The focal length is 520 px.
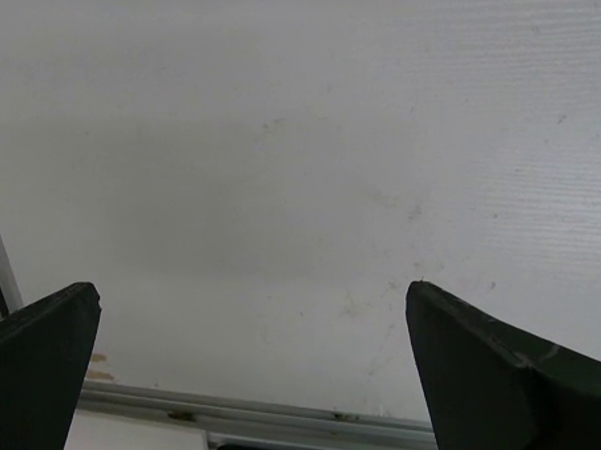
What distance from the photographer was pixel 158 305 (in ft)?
1.174

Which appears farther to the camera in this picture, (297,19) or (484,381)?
(297,19)

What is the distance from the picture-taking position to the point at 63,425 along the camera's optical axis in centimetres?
11.9

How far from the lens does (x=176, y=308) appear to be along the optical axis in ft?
1.168

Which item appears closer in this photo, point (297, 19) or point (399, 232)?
point (297, 19)

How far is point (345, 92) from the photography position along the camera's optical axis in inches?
10.72

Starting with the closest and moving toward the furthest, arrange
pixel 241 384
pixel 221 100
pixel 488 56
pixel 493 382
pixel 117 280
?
pixel 493 382 < pixel 488 56 < pixel 221 100 < pixel 117 280 < pixel 241 384

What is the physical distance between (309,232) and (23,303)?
0.770 feet

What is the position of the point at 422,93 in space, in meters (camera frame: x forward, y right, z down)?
(0.266, 0.061, -0.066)

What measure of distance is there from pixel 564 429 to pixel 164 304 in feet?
1.037

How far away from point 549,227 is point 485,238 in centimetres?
3.3

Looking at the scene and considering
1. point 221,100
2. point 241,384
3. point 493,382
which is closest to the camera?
point 493,382

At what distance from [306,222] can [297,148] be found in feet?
0.150

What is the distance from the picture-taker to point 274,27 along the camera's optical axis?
26.4 cm

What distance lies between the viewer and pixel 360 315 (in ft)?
1.091

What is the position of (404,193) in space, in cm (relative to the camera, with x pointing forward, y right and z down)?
(29.1, 5.7, -1.7)

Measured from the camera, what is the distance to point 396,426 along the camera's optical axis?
14.52 inches

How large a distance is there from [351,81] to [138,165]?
136mm

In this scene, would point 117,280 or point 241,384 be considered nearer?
point 117,280

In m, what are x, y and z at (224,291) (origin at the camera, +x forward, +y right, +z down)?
(0.342, -0.051, 0.044)

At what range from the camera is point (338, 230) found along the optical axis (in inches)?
12.14

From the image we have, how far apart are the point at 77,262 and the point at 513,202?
0.280 metres

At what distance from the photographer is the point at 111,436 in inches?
16.73
